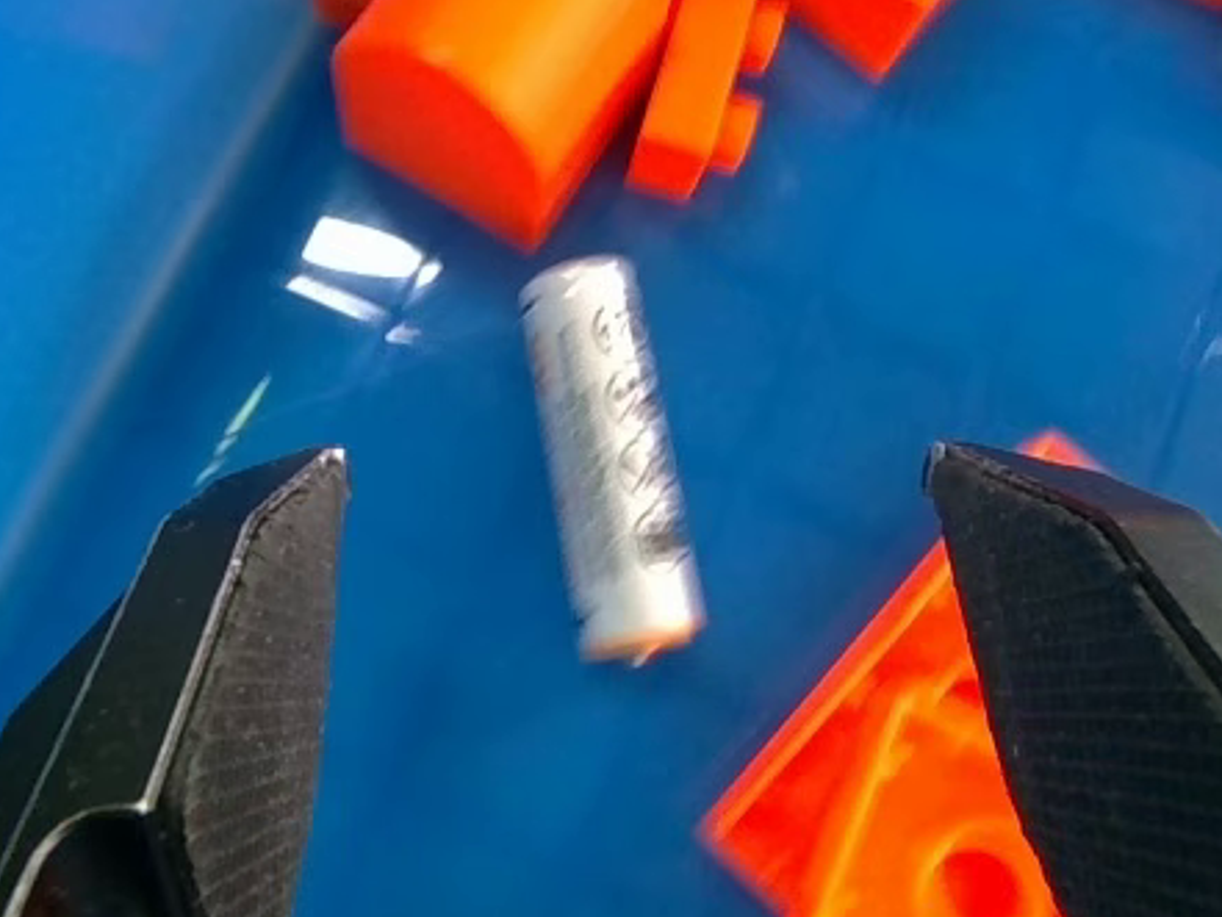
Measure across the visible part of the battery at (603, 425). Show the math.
Physical size ~ 4.9 cm
Opposite edges: (572, 260), (648, 658)
Size in the image = sqrt((648 - 572)**2 + (658 - 260)**2) = 405 px
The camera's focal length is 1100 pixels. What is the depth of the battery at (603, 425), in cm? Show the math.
Distance = focal length * physical size / size in the image = 1100 * 4.9 / 405 = 13.3 cm
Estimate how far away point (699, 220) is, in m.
0.15
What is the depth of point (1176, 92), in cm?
16.1
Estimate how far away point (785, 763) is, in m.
0.12
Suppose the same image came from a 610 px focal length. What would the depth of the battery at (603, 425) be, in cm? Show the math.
Distance = focal length * physical size / size in the image = 610 * 4.9 / 405 = 7.4 cm
